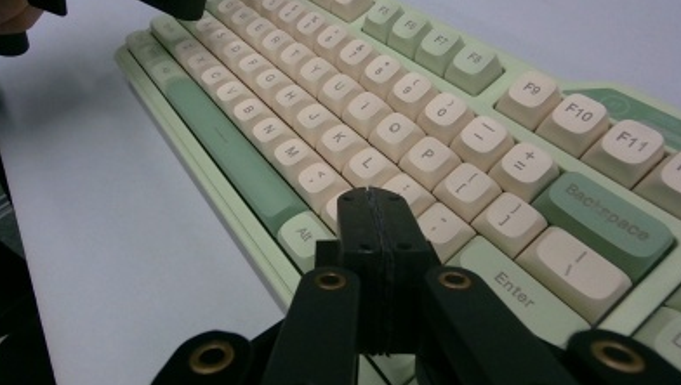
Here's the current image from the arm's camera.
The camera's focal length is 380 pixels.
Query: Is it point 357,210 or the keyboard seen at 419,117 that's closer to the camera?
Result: point 357,210
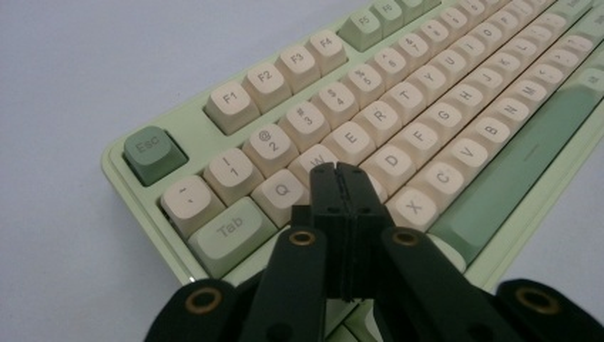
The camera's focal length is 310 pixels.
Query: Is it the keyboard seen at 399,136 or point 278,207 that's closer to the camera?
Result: point 278,207
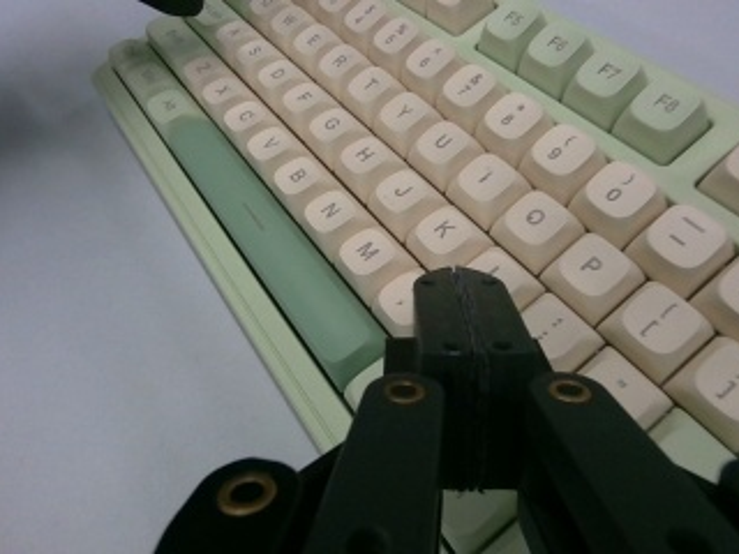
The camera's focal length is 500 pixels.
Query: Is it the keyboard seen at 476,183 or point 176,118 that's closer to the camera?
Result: the keyboard seen at 476,183
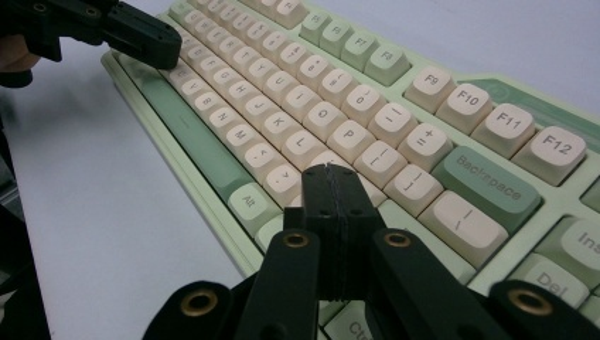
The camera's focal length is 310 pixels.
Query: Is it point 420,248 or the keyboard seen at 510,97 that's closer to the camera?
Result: point 420,248
